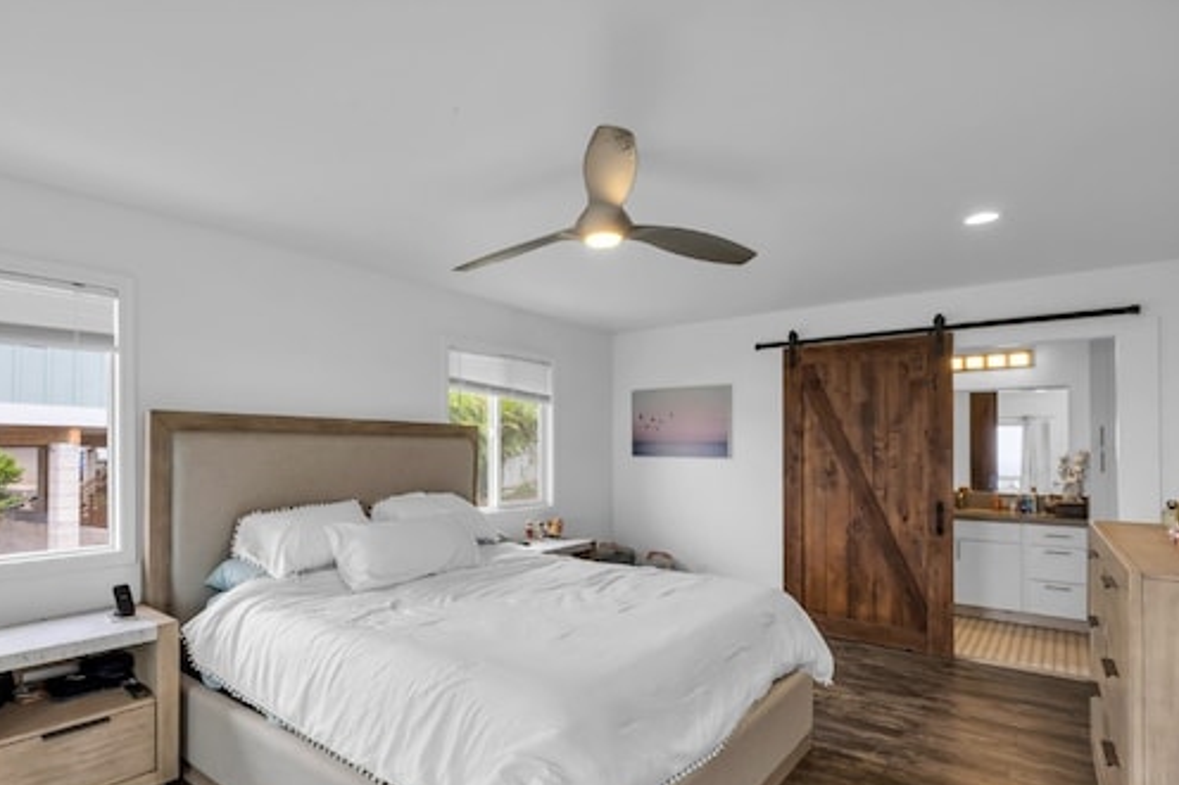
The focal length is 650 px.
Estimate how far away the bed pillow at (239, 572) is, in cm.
302.9
